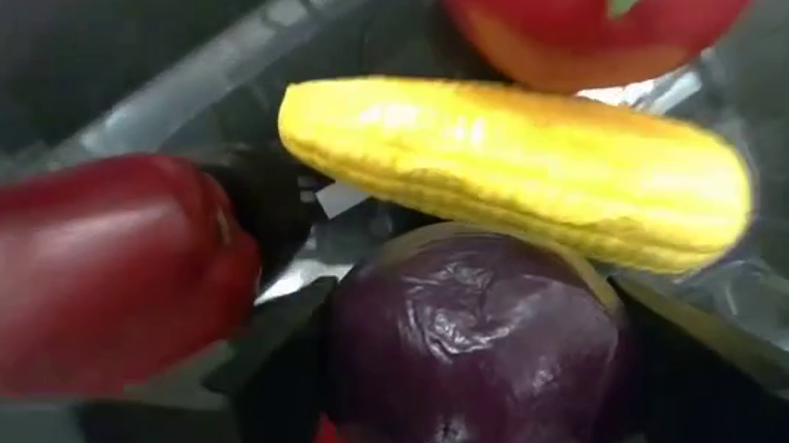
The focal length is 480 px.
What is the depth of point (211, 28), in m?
0.146
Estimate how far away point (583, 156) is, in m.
0.109
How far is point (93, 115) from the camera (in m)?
0.149
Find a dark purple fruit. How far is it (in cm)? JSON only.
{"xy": [474, 348], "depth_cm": 7.4}
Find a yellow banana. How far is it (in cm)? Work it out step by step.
Position in the image: (526, 171)
Edges: (282, 104), (750, 218)
Span in pixels = √((750 − 282)² + (218 − 104)²) = 482 px
Real span ≈ 11.8 cm
Depth = focal length × real span ÷ span in pixels = 480 × 11.8 ÷ 482 = 11.8 cm
